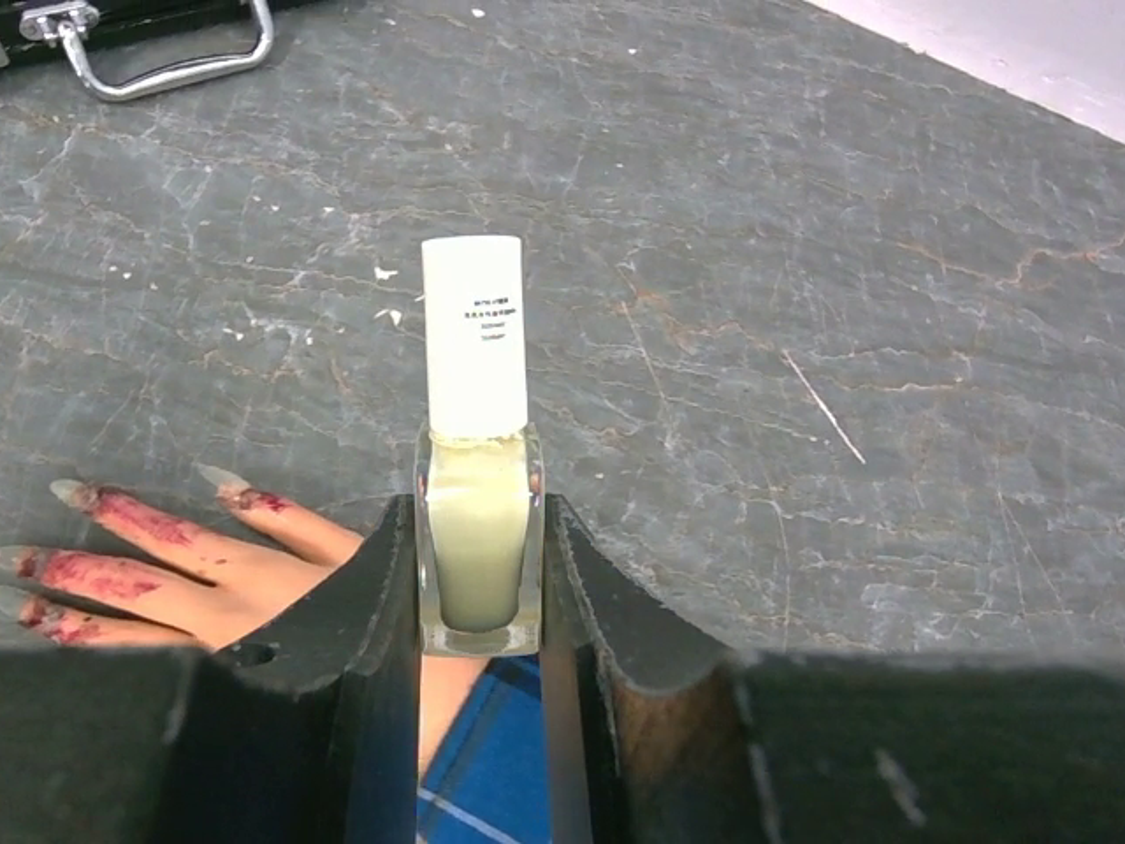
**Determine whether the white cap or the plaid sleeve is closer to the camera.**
The white cap

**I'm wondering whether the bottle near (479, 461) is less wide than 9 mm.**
No

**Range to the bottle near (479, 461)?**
119 mm

